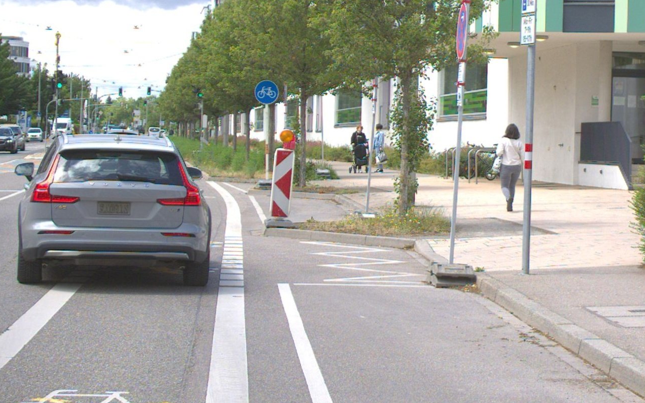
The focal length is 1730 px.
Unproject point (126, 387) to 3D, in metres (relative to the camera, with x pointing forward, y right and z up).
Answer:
(10.78, -1.21, -1.14)

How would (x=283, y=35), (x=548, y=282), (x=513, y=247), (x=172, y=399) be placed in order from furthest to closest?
(x=283, y=35) > (x=513, y=247) > (x=548, y=282) > (x=172, y=399)

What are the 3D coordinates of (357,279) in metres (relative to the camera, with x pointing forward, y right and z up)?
(18.68, 0.38, -0.84)

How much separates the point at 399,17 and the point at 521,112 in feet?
86.9

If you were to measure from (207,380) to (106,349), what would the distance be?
61.5 inches

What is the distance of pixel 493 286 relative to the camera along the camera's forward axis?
57.0ft

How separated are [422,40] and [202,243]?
10.5 metres

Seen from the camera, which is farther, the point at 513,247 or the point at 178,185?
the point at 513,247

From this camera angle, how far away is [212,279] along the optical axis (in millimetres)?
16564

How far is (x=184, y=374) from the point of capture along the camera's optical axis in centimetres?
1139

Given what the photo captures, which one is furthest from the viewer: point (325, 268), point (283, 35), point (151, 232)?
point (283, 35)

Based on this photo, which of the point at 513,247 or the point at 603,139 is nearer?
the point at 513,247

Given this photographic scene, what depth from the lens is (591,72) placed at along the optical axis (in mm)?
43395

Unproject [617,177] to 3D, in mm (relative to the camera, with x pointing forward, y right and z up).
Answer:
(41242, 7063, 566)

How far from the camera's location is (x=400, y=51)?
25554 mm

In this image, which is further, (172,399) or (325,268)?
(325,268)

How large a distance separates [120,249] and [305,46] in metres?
26.2

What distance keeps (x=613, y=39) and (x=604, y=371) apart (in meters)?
31.7

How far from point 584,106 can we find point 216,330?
3126 cm

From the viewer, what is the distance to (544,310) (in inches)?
578

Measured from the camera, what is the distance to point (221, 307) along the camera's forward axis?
15627 millimetres

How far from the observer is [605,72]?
4336 centimetres

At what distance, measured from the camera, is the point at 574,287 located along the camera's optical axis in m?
16.6
